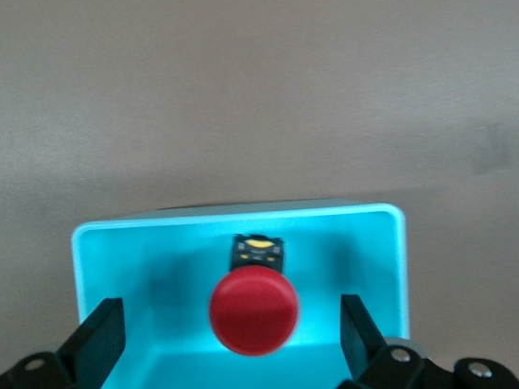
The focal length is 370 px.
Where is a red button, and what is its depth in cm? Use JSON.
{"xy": [252, 303], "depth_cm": 14.7}
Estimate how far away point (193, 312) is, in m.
0.23
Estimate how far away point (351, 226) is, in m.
0.22
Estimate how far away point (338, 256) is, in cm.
22.3
